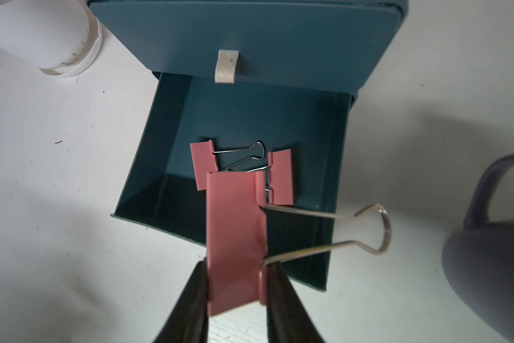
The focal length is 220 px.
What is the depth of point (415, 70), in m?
0.231
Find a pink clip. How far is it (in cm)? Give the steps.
Position in the image: (236, 222)
Endpoints: (206, 244), (267, 242)
Apparent span = sqrt((267 - 206)**2 + (244 - 242)**2) = 61 px
True span ~ 2.5 cm
Depth = focal length * true span / apparent span = 220 * 2.5 / 61 = 9.0 cm
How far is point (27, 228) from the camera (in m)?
0.287
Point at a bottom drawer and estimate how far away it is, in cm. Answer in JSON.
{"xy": [238, 114], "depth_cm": 25.6}
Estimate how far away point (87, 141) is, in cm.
30.2
